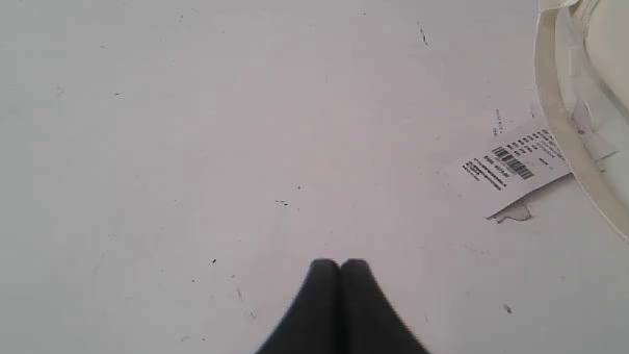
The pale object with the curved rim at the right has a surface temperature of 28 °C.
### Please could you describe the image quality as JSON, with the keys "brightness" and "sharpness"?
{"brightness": "fairly bright", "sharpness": "slightly soft"}

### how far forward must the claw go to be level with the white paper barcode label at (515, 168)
about 20.5cm

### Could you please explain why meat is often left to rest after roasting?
Resting helps the meat hold on to its juices when it is cut.

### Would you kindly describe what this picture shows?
A dark gripper tip points at a pale, scuffed surface, with a printed paper label and part of a pale, curved-edged object at the right.

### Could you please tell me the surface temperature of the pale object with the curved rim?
28 °C

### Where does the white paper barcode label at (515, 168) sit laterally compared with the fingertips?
right by 11.6cm

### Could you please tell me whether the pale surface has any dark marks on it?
Yes, several dark marks.

